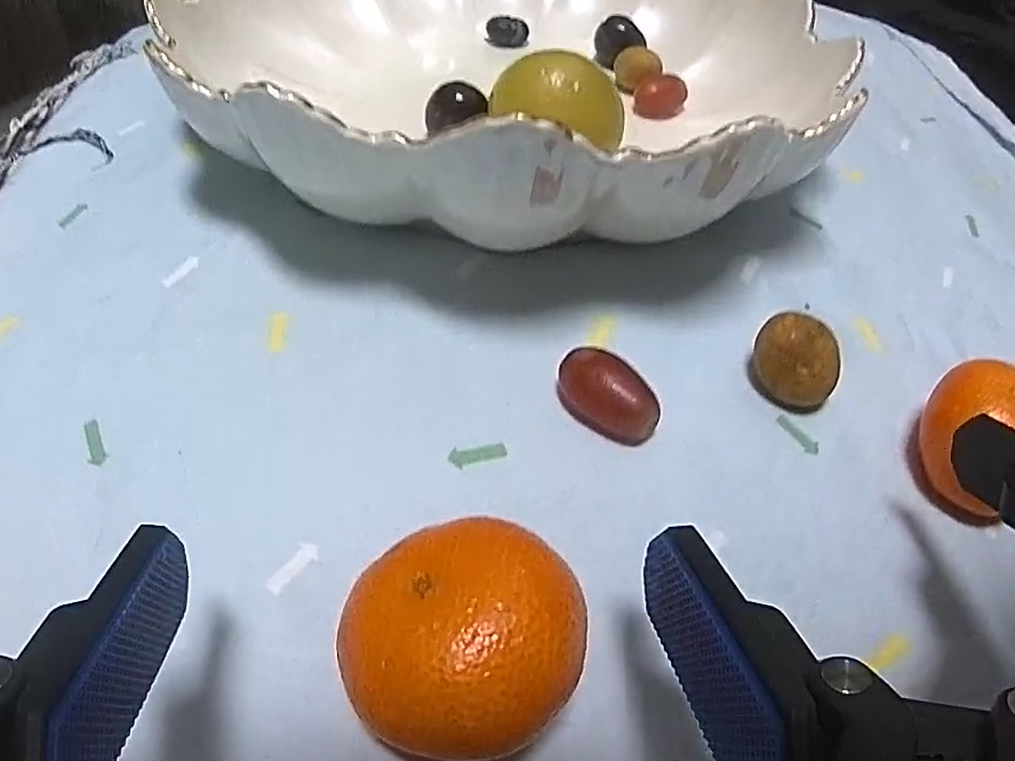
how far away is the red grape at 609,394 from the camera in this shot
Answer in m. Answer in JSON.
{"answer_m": 0.173}
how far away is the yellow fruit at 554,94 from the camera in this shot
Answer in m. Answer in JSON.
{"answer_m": 0.216}
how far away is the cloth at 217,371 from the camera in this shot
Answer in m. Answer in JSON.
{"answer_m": 0.194}
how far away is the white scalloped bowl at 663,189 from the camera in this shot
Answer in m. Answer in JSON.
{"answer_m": 0.174}
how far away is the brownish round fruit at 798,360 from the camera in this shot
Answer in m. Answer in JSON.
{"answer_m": 0.172}
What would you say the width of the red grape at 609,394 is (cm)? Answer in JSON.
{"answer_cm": 2.0}
